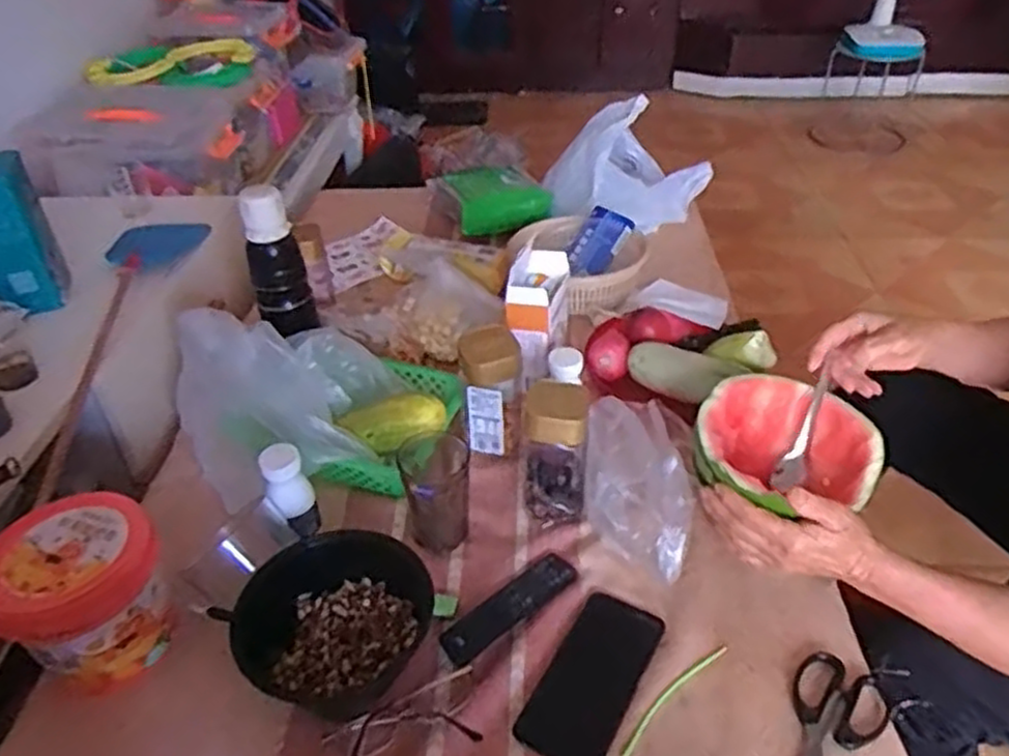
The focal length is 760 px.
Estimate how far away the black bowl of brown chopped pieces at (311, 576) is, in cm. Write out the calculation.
Edges: (228, 624), (431, 624)
Actual size ~ 18.1 cm
Apparent size = 431 - 228 = 203 px
Depth = focal length * actual size / apparent size = 760 * 18.1 / 203 = 67.8 cm
